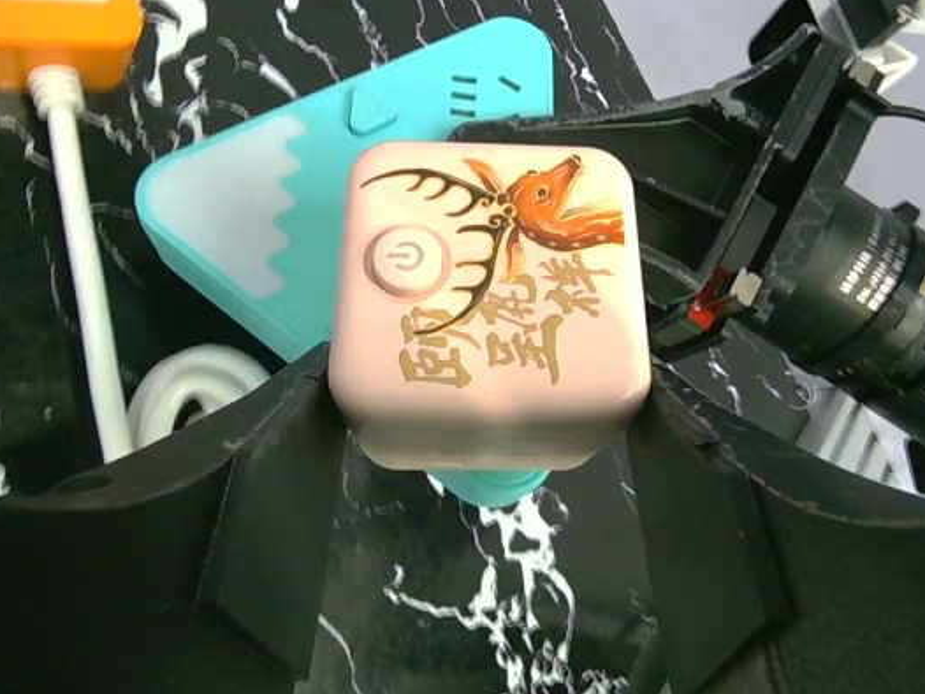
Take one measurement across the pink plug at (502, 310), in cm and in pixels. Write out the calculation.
True size ~ 5.4 cm
Endpoints: (336, 310), (644, 310)
Size in pixels = 644 - 336 = 308 px
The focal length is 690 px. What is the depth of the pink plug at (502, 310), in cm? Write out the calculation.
Depth = focal length * true size / size in pixels = 690 * 5.4 / 308 = 12.1 cm
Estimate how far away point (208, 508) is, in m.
0.073
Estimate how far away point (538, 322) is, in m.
0.118
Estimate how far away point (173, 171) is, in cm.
17.2
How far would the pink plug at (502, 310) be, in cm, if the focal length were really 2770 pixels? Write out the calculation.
Depth = focal length * true size / size in pixels = 2770 * 5.4 / 308 = 48.6 cm
